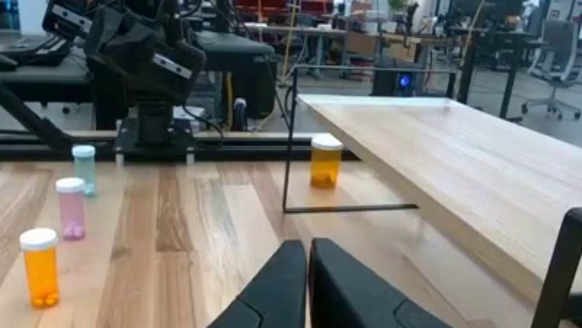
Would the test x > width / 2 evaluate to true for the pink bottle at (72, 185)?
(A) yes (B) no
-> (B) no
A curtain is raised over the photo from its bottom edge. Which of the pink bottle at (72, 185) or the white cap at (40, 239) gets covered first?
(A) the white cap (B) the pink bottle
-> (A) the white cap
